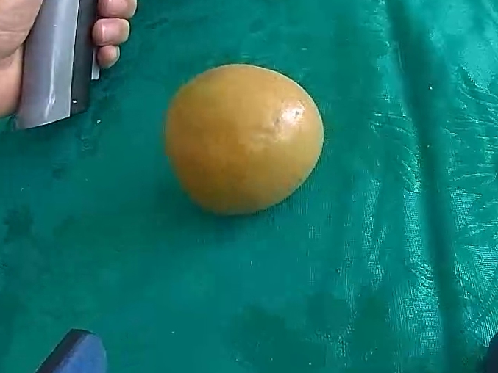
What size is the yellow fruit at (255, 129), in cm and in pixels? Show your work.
Actual size ~ 5.0 cm
Edge pixels: (172, 171), (313, 101)
Size in pixels = sqrt((313 - 172)**2 + (171 - 101)**2) = 157 px
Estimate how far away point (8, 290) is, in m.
0.167
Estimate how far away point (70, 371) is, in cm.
9.3
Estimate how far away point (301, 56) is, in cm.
20.1
